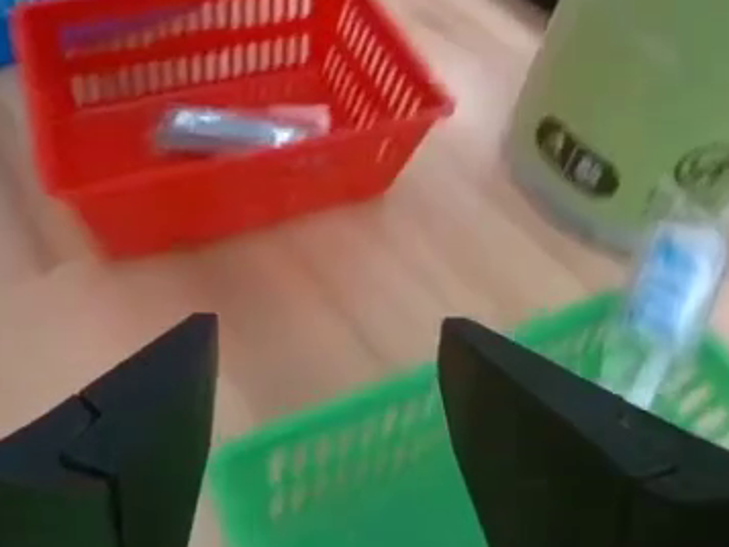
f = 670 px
Q: By how much, and which way, is the red basket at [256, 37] off to the side of the gripper (cm)? Tell me briefly.
A: Approximately 2.2 cm left.
Q: Determine whether the gripper is lined up with the green tray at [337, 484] to a tolerance of 4 cm.
A: no
Q: How far does the hand need to go straight ahead to be even with the red basket (cm)? Tell me briefly.
A: Close to 23.6 cm.
Q: What's the range from the camera to the green tray (cm)? Tell me briefly.
A: Depth: 20.8 cm.
Q: In the wrist-mounted camera's frame, is an up or a down shift needed to point at the red basket? Tell me briefly.
A: Needs to go up.
